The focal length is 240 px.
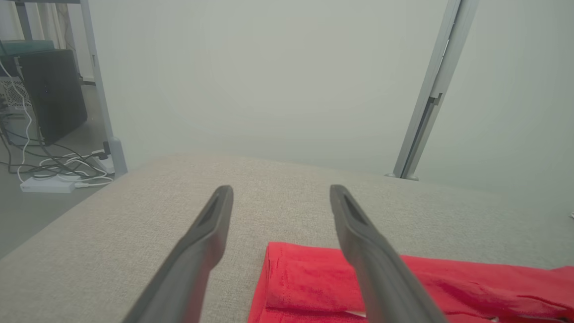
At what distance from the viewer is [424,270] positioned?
0.237 m

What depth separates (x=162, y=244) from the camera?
0.850 ft

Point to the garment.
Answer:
(306, 288)

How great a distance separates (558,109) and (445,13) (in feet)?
1.414

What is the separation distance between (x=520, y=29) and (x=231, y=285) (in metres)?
0.837

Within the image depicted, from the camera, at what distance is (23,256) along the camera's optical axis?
23.4cm

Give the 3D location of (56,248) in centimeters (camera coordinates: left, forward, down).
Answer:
(24.1, 24.6, 9.1)

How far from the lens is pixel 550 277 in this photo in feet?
0.775

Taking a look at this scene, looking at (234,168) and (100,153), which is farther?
(100,153)

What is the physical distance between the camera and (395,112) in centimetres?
69.1

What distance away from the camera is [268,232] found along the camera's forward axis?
287mm

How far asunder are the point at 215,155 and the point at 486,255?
1.465 ft

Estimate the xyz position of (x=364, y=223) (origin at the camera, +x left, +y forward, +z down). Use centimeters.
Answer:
(-2.6, 8.2, 2.1)

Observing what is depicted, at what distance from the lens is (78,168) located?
1.122 metres

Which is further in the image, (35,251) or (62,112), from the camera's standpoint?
(62,112)

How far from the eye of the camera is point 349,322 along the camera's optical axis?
190 mm

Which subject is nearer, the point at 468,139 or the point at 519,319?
the point at 519,319

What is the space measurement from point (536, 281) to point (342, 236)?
288 mm
